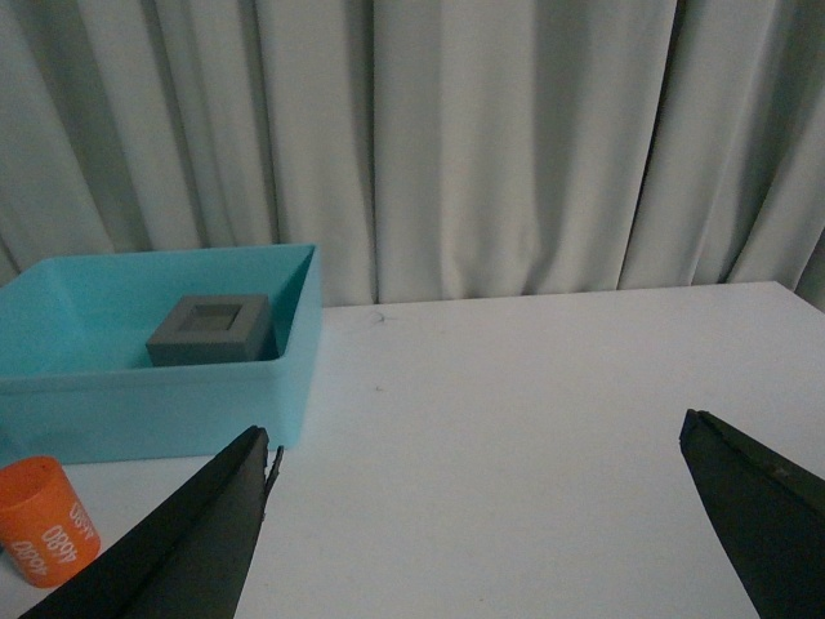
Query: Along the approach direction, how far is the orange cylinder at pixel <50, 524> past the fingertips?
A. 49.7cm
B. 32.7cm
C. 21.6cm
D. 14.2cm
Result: D
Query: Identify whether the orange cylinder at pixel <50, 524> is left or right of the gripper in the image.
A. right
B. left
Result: B
